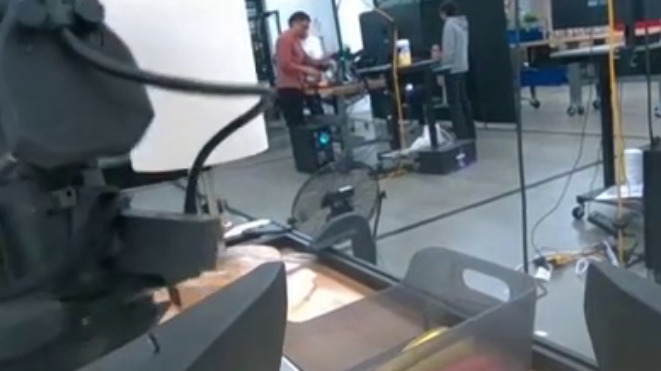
Give me the range from the camera to the point at (556, 174). In metres, please. Tell me briefly.
Answer:
Roughly 3.8 m.
Which of these two is further from the camera: the point at (578, 305), the point at (401, 332)? Answer in a sentence.
Answer:
The point at (578, 305) is further away.
Does the point at (109, 143) appear closer to the camera than the point at (580, 80) in this picture? (yes/no)
Answer:
yes
